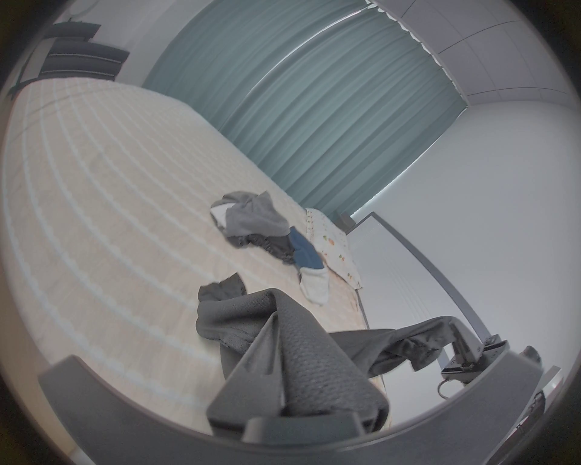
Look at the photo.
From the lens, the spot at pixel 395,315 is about 0.58 m away.
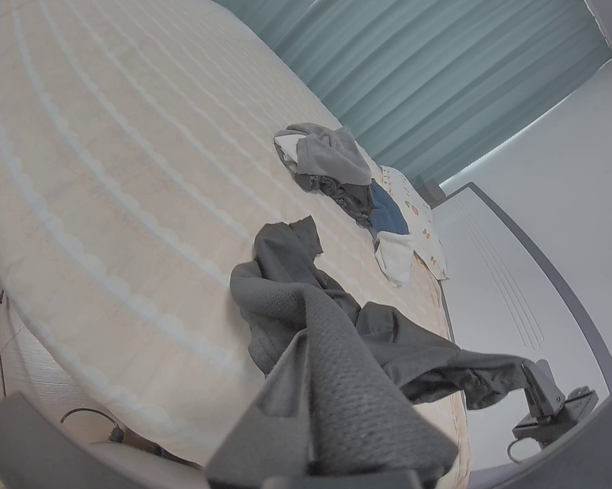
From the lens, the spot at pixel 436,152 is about 1.41 m away.
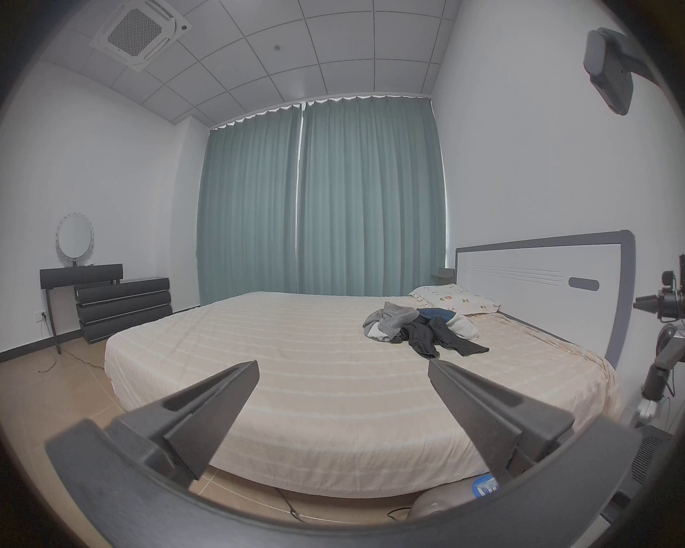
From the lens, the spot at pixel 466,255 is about 1.37 m away.
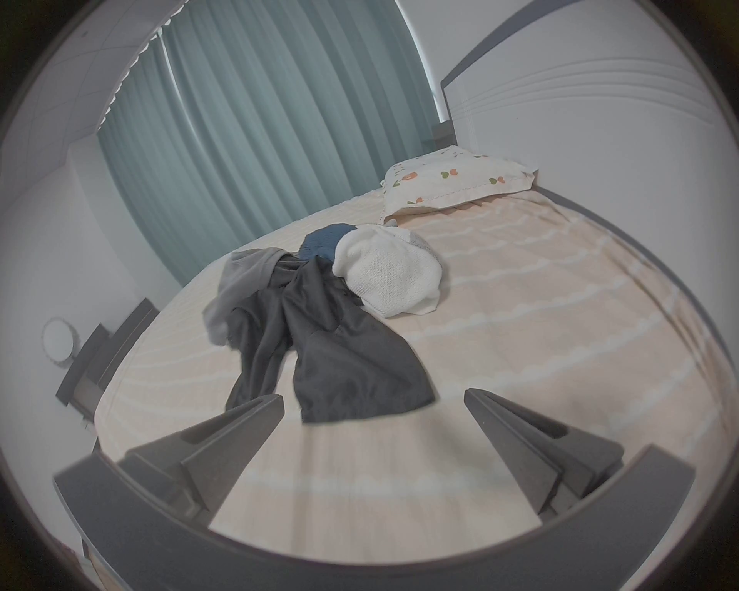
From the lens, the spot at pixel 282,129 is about 1.06 m away.
